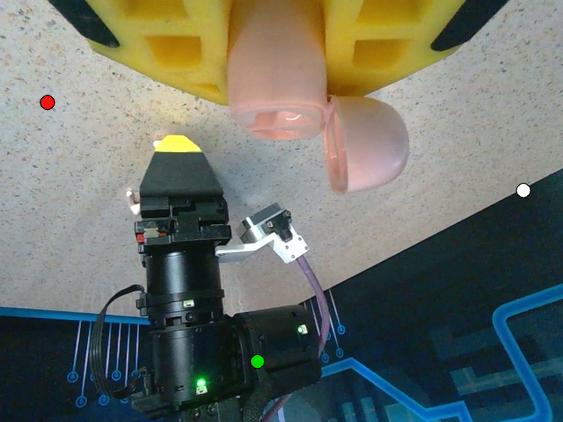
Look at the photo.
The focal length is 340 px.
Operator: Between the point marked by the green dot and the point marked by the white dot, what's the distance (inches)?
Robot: about 19.1 inches
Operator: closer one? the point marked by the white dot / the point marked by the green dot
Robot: the point marked by the green dot
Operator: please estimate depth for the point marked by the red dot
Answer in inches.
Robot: about 9.9 inches
